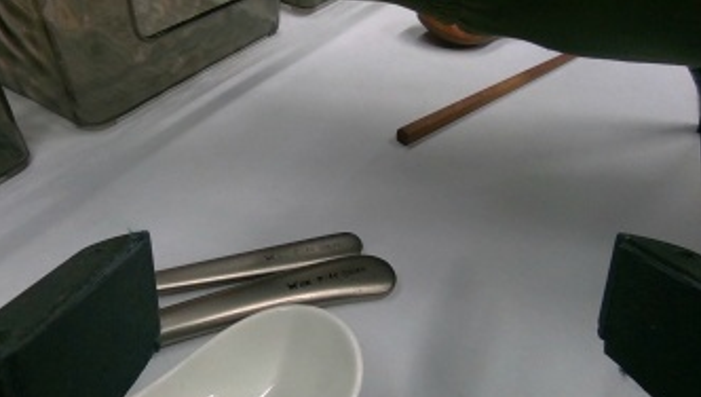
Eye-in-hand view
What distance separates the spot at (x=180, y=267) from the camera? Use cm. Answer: 15.9
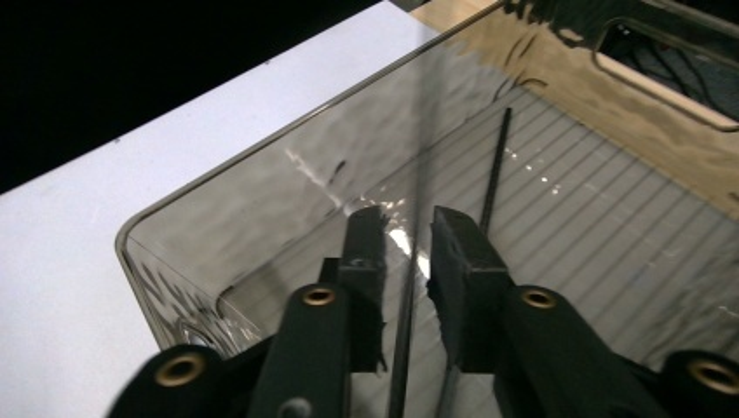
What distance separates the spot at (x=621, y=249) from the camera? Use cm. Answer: 19.3
